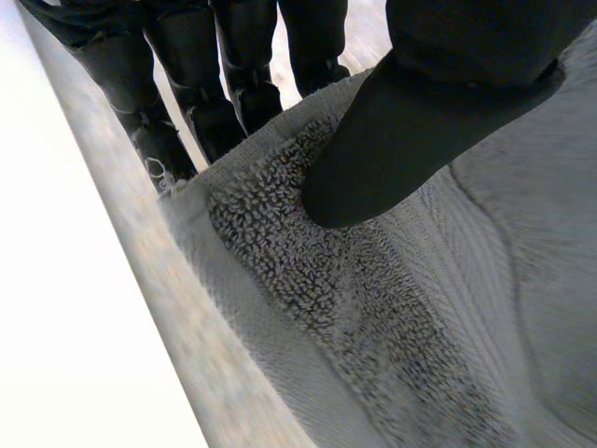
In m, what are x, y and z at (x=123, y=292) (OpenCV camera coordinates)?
(-0.308, 0.115, 0.639)

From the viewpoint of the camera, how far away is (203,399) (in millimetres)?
607

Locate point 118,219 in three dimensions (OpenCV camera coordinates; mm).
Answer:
(-348, -14, 700)

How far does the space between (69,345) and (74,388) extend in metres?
0.064

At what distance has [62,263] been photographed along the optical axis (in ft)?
1.987

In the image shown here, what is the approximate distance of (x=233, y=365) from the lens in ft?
2.014

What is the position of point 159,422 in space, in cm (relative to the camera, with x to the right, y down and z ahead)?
(-21.6, 30.3, 56.4)

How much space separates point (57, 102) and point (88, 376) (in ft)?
1.857

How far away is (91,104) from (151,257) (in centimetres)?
37.1

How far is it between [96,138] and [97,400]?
1.647 feet

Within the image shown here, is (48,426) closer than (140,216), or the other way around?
(48,426)

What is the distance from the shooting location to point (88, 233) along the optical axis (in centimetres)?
65.9

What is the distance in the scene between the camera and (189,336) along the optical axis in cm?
63.5

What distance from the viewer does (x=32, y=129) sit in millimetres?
682

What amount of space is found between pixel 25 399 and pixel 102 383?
9.4 centimetres

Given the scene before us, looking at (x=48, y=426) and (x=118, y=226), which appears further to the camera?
(x=118, y=226)

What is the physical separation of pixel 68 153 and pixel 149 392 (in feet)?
1.577

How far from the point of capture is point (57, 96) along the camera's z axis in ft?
2.535

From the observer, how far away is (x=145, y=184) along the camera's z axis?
0.714 meters

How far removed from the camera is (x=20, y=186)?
614 mm
